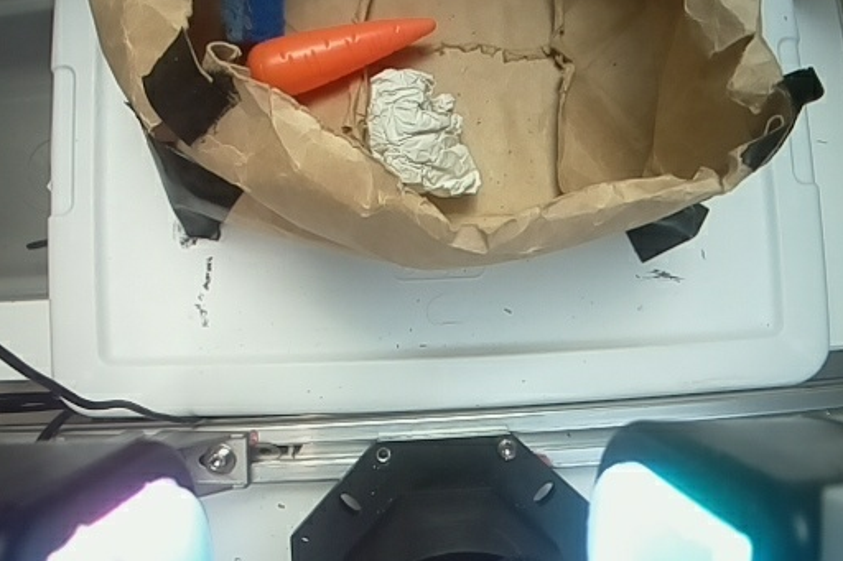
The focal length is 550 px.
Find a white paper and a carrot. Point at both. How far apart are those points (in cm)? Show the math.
White paper: pixel (422, 130), depth ≈ 23.7 cm
Carrot: pixel (339, 50), depth ≈ 26.1 cm
Offset across the image ≈ 6.0 cm
Depth offset = 26.1 − 23.7 = 2.4 cm
Straight-line distance = √(offset across the image² + depth offset²) = √(6.0² + 2.4²) = 6.5 cm
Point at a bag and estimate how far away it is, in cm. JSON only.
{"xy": [537, 219], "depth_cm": 15.2}
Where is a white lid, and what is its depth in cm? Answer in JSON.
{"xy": [438, 323], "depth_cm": 27.6}
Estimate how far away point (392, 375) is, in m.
0.274
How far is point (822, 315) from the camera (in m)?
0.275
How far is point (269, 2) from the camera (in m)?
0.268
